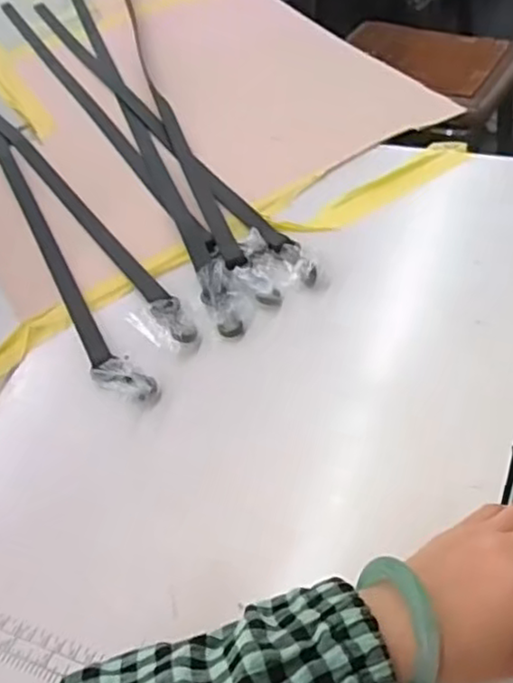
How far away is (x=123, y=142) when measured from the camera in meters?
0.700

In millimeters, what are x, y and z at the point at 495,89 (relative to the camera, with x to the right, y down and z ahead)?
(384, -398, 1106)

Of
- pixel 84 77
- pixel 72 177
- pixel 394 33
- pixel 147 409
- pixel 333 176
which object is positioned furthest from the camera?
pixel 394 33

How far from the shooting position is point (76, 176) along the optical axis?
2.203ft

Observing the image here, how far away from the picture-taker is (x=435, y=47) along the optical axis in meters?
1.178

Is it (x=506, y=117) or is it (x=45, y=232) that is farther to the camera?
(x=506, y=117)

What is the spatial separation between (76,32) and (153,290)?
525 mm

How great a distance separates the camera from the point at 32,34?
3.082ft

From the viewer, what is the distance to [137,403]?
1.567 ft

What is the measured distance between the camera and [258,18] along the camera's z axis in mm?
838

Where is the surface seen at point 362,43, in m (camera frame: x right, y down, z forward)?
(0.182, -0.495, 1.189)

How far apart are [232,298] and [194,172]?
174 mm

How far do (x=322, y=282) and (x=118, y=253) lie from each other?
0.583 feet

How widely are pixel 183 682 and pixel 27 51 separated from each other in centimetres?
84.4

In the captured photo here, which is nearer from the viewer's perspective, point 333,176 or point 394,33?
point 333,176

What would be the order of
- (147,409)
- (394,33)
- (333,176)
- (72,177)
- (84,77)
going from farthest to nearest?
1. (394,33)
2. (84,77)
3. (72,177)
4. (333,176)
5. (147,409)

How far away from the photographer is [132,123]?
2.364 ft

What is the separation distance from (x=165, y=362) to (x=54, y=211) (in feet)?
0.737

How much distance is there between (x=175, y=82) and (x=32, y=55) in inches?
10.06

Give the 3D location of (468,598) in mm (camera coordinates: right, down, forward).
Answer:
(96, 117, 292)

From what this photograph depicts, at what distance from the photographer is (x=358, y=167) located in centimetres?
60.9

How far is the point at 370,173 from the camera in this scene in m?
0.604

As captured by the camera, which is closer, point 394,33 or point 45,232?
point 45,232
